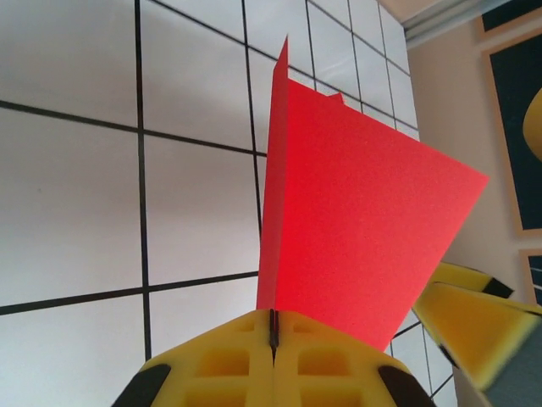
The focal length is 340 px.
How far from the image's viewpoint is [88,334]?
177mm

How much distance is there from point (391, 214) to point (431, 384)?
0.477 m

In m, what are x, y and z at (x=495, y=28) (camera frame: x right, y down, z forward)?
(0.396, -0.309, 0.580)

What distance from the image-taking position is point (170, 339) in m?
0.209

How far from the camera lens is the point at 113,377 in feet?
0.598

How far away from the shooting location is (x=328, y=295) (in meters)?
0.110

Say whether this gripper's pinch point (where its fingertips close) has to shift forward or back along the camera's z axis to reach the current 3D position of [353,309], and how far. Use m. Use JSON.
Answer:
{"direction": "forward", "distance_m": 0.019}

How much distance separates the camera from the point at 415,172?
0.100 meters

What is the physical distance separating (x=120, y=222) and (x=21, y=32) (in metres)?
0.112

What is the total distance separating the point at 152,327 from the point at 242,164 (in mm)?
139

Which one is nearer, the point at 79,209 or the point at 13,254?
the point at 13,254

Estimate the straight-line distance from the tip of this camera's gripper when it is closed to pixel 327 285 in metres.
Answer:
0.025

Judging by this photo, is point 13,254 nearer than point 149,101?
Yes

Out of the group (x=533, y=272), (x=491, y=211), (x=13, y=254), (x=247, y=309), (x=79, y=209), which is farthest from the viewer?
(x=491, y=211)

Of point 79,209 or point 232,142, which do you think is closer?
point 79,209

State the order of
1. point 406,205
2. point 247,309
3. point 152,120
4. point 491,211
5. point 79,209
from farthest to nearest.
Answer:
point 491,211 → point 247,309 → point 152,120 → point 79,209 → point 406,205

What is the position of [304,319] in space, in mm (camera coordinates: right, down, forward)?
(9, 29, 85)

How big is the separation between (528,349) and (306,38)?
349 mm

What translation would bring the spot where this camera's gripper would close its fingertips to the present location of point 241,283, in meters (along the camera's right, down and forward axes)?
(-0.023, 0.025, 0.162)

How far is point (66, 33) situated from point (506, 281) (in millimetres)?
650

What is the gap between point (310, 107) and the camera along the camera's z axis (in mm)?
95

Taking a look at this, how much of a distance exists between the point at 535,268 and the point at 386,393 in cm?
61.3

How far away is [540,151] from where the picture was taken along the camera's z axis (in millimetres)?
526

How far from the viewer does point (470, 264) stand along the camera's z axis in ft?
1.876

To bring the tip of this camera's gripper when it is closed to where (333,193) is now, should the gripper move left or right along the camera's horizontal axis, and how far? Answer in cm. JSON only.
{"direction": "right", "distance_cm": 1.8}

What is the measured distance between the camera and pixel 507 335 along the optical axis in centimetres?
12.5

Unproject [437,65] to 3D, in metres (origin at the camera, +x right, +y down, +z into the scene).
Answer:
(0.321, -0.267, 0.635)
